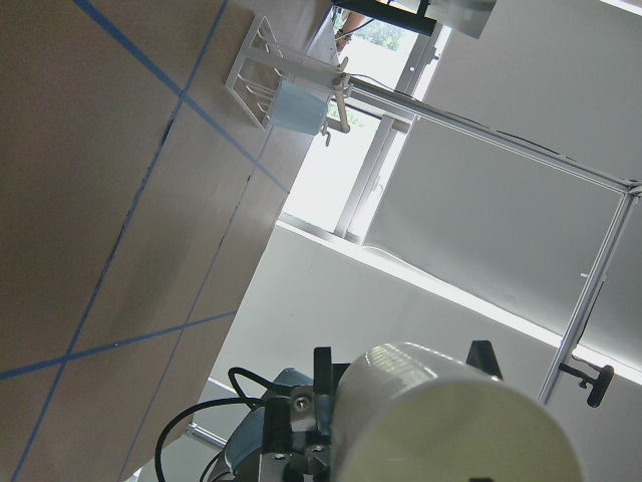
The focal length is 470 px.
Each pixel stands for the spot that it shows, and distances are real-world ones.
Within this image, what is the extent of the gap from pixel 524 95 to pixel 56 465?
8.650 feet

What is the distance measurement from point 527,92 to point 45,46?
261.8 centimetres

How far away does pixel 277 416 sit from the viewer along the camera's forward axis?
26.4 centimetres

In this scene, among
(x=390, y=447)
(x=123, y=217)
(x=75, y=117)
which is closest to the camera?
(x=390, y=447)

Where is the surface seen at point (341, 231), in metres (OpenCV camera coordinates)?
(0.120, -0.074, 2.806)

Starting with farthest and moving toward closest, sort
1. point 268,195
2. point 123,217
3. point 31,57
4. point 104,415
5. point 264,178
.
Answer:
point 268,195, point 264,178, point 104,415, point 123,217, point 31,57

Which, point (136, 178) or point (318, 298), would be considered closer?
point (136, 178)

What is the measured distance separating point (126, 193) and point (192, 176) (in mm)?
170

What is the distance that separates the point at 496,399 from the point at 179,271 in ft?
2.576

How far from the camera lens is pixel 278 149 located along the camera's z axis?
45.42 inches

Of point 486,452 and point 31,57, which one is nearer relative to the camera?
point 486,452

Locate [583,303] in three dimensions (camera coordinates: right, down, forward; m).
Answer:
(0.732, 0.168, 1.303)

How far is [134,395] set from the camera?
0.930 metres

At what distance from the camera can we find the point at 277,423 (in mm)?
262

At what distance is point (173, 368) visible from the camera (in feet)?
3.542

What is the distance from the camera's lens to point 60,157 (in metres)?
0.477

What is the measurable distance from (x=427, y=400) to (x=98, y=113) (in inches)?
18.70

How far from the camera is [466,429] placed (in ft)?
0.607

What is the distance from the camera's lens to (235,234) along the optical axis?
1106mm

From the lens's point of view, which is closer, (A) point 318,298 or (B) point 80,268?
(B) point 80,268

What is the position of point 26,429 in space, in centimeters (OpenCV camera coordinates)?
(-39.4, 24.8, 62.0)

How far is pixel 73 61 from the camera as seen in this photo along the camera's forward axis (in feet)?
1.453

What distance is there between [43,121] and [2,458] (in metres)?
0.445
